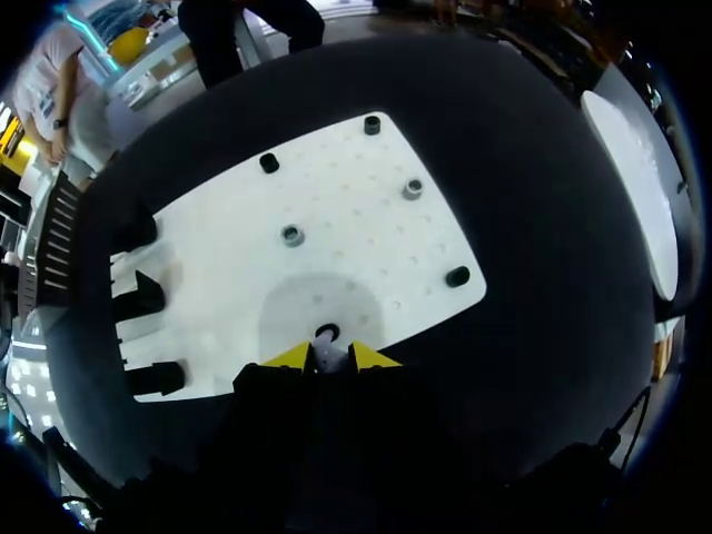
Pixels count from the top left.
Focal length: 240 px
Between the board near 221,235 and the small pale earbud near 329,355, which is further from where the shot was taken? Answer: The board, I'd say.
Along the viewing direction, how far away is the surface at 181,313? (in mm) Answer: About 135 mm from the camera.
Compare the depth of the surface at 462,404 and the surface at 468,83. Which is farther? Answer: Looks like the surface at 468,83.
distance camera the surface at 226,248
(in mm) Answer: Maybe 142 mm.
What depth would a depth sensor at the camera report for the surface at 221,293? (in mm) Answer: It's about 136 mm away.
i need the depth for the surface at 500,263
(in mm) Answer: Roughly 128 mm.
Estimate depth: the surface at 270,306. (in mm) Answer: The surface at 270,306 sits about 131 mm away.
